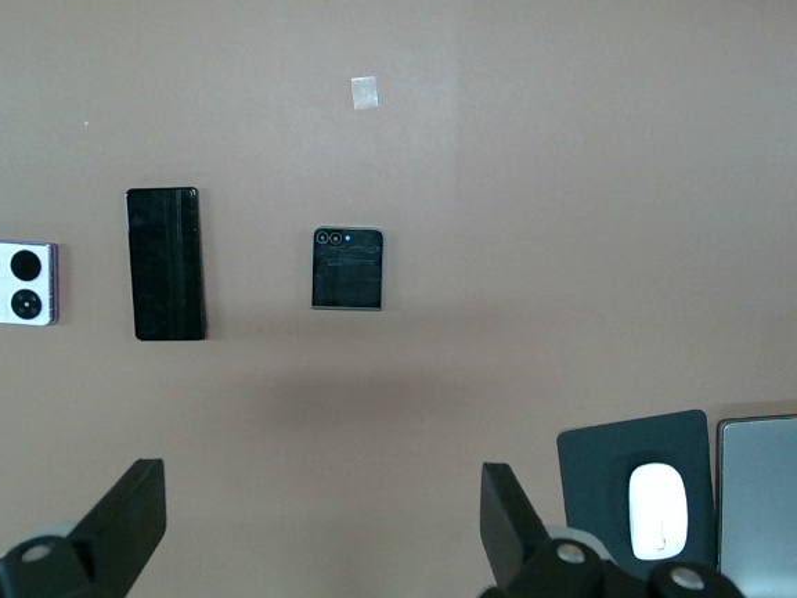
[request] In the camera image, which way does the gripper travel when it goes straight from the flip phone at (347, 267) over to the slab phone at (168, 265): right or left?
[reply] Left
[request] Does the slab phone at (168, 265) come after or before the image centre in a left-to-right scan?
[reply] Before
